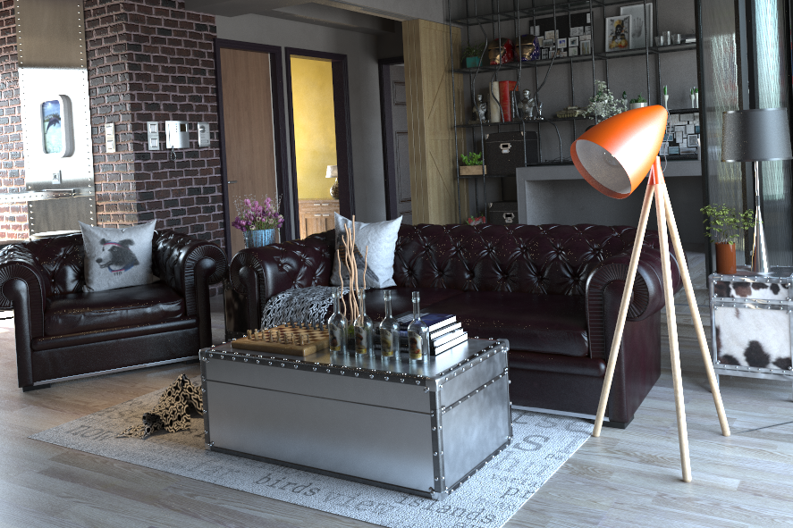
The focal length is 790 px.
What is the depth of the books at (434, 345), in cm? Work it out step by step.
Endpoints: (401, 344), (467, 338)
Physical span ≈ 29.4 cm
Apparent span = √((467 - 401)² + (344 - 338)²) = 66 px
Distance = focal length · physical span / apparent span = 790 · 29.4 / 66 = 351.9 cm
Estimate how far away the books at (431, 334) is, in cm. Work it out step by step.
Endpoints: (403, 336), (460, 328)
Physical span ≈ 25.7 cm
Apparent span = √((460 - 403)² + (336 - 328)²) = 58 px
Distance = focal length · physical span / apparent span = 790 · 25.7 / 58 = 350.1 cm
